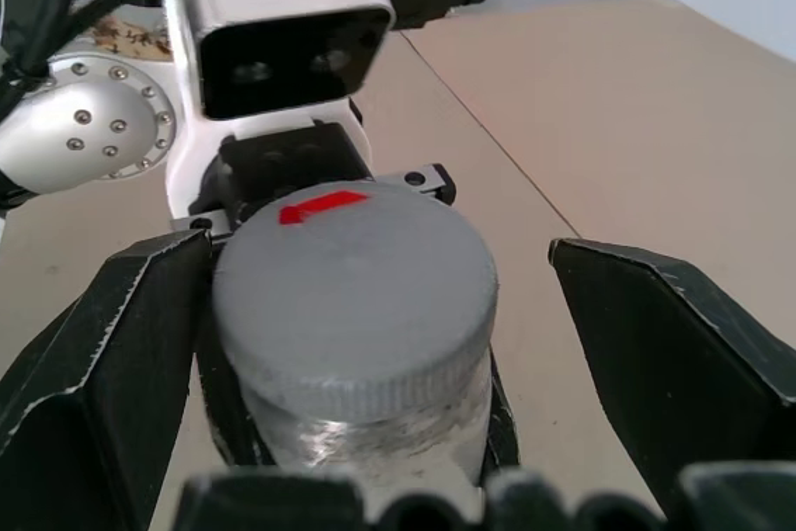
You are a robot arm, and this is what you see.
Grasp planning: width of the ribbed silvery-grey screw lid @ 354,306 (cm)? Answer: 4.5 cm.
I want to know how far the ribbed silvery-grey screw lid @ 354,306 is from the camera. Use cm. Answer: 8.4 cm.
